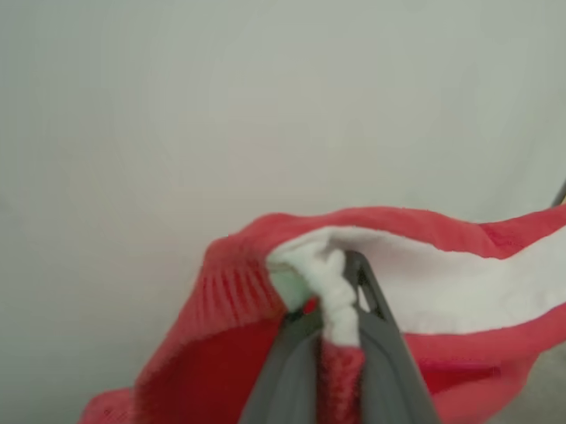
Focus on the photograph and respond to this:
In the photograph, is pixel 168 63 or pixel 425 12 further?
pixel 425 12

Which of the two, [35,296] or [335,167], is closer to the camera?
[35,296]

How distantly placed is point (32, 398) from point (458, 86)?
0.516 m

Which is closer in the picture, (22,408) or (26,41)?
(26,41)

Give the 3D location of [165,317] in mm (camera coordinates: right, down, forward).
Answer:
(-99, 89, 339)

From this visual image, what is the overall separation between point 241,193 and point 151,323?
13.1cm

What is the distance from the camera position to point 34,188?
23.8 cm

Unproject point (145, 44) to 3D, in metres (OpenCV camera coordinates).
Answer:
(-0.082, -0.101, 0.238)

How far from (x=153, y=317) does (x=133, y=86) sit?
0.612ft

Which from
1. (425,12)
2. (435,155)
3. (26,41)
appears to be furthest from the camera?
(435,155)

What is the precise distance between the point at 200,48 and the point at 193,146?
0.068m

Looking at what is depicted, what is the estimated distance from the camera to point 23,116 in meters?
0.219

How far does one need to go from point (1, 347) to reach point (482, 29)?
54.7 centimetres

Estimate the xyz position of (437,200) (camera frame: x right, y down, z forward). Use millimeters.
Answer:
(223, -17, 538)

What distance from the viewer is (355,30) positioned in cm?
32.4

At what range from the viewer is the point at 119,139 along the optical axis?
254 millimetres

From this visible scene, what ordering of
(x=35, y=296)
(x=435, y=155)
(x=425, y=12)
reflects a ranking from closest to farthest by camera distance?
(x=35, y=296)
(x=425, y=12)
(x=435, y=155)

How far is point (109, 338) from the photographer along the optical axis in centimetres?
31.4

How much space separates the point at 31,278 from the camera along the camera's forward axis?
0.849ft

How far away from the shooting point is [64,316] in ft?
0.930

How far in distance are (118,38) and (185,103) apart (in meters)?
0.055

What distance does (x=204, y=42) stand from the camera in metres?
0.257

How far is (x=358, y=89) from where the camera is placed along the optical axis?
14.04 inches
